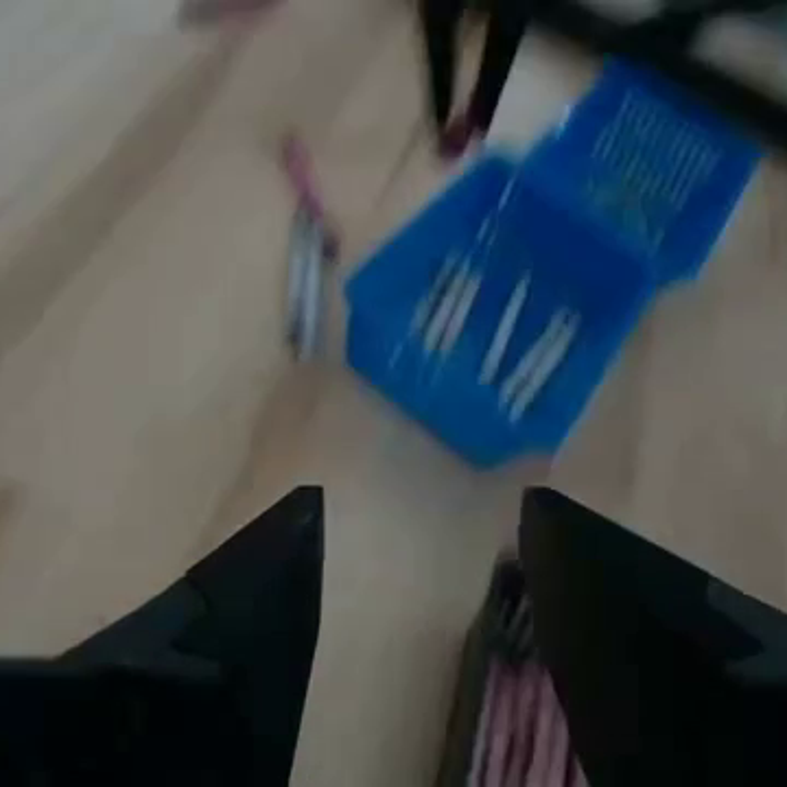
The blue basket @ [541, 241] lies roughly 32.0 cm from the fingertips.
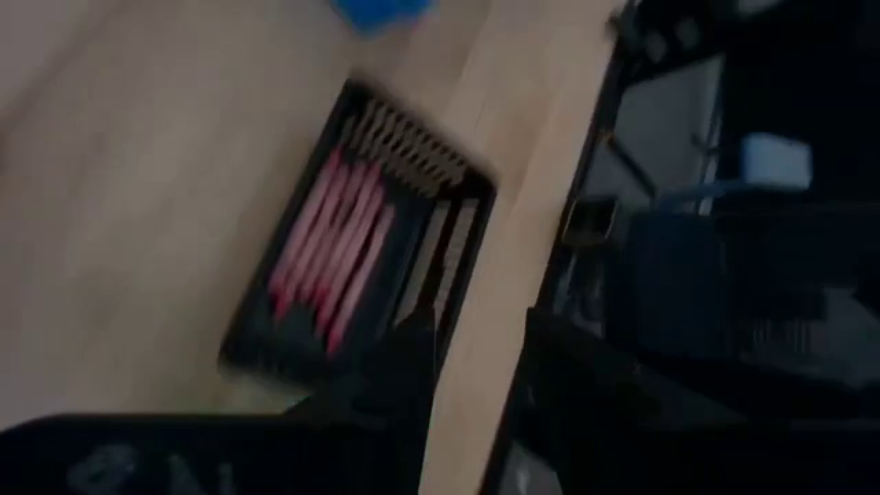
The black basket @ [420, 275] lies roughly 17.9 cm from the fingertips.
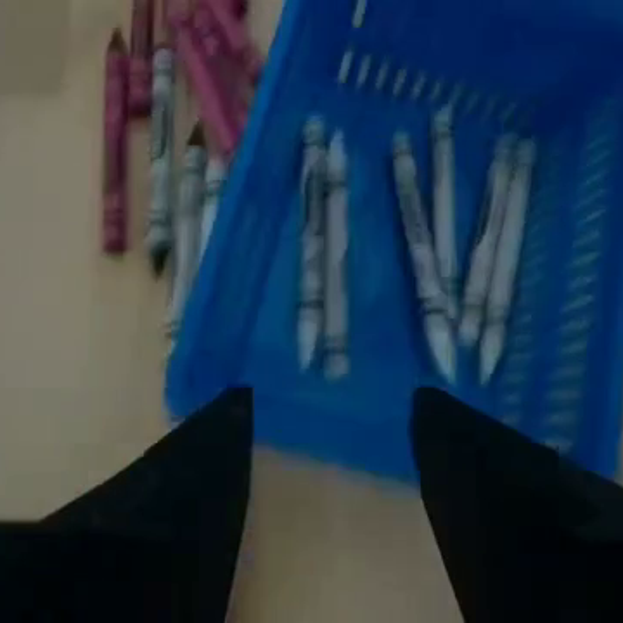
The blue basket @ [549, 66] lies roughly 15.5 cm from the fingertips.
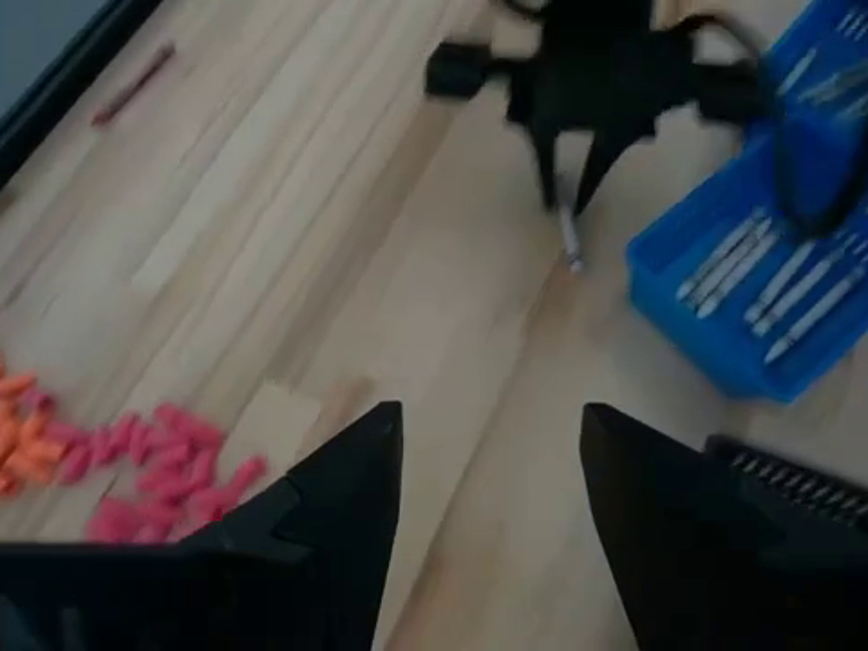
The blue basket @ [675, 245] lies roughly 29.0 cm from the fingertips.
